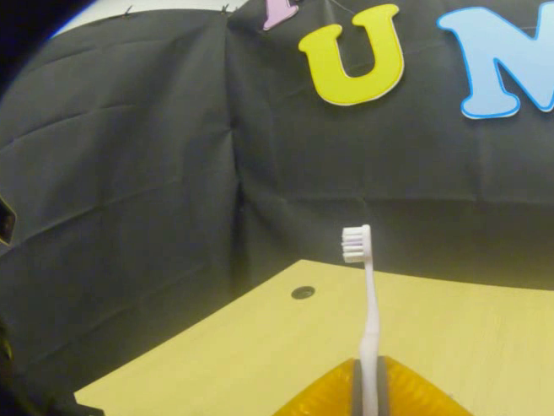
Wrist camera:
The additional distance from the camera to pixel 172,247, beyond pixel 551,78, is 64.7cm.
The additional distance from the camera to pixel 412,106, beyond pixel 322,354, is 15.1cm.
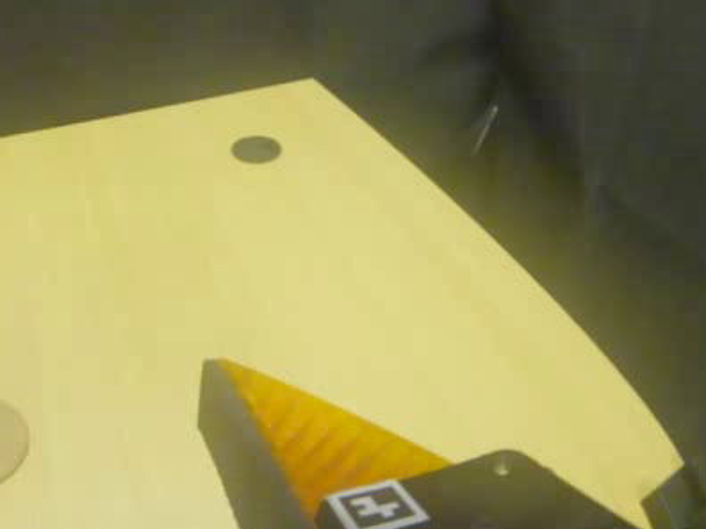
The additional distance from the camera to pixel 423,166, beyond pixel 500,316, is 38.3cm.
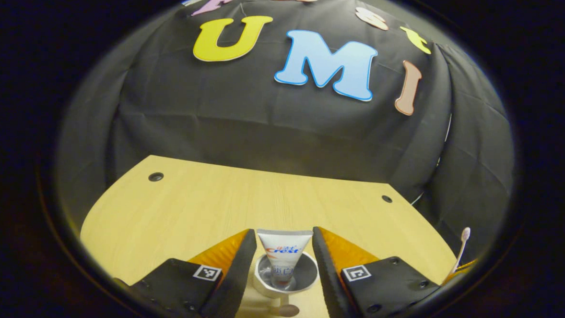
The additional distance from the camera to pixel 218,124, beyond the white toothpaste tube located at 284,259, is 41.9cm.
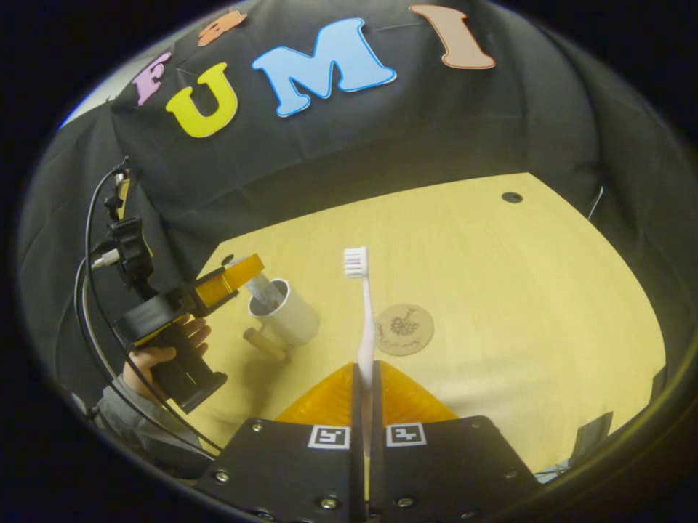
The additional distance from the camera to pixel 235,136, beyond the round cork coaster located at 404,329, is 28.7cm.
